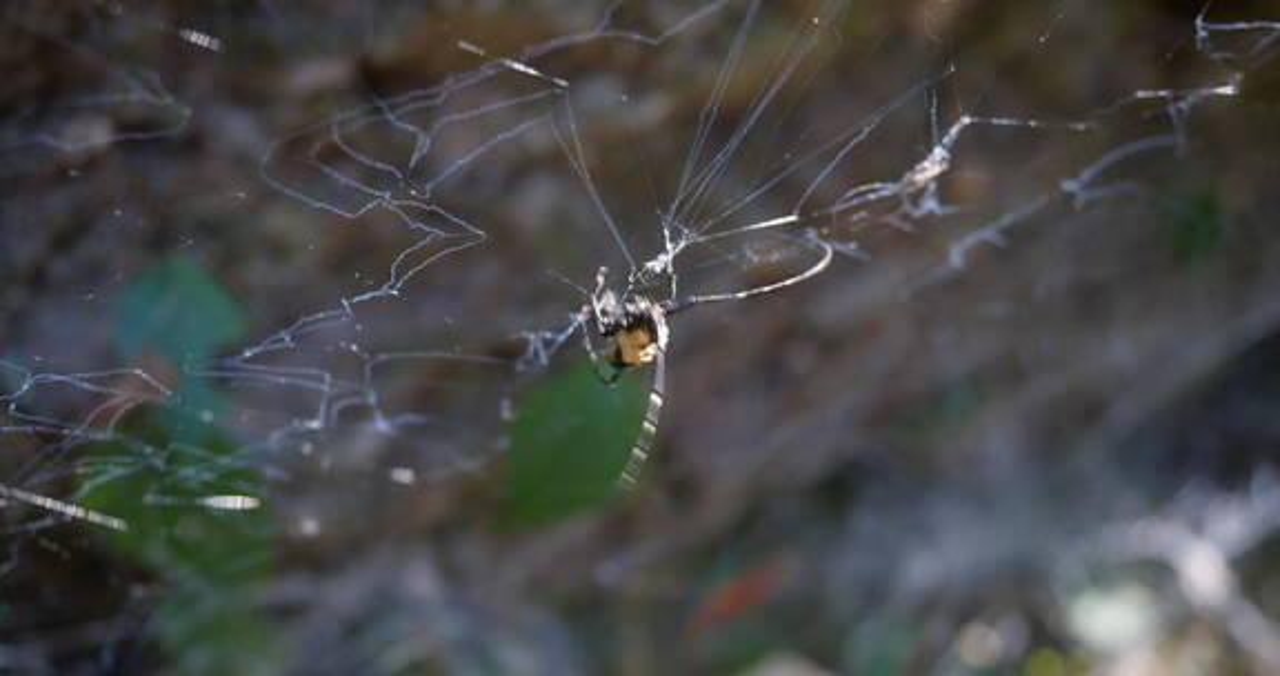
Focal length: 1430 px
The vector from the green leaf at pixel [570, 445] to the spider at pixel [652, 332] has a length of 35 mm.
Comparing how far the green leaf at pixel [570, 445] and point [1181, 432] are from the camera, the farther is point [1181, 432].
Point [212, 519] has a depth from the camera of 197 mm.
